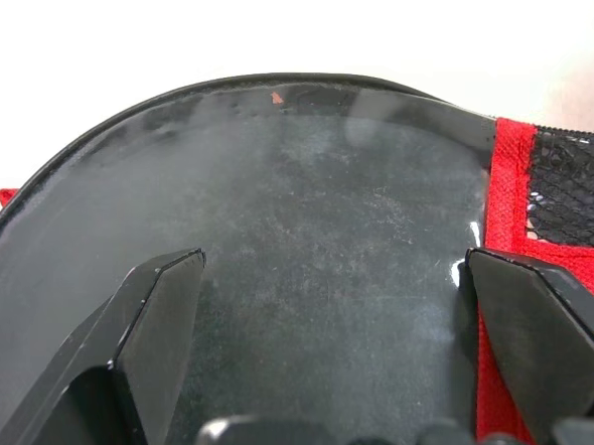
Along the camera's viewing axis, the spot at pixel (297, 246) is 11.1 cm out.
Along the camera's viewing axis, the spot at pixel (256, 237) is 11.4 cm out.
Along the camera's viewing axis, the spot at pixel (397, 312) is 10.0 cm out.
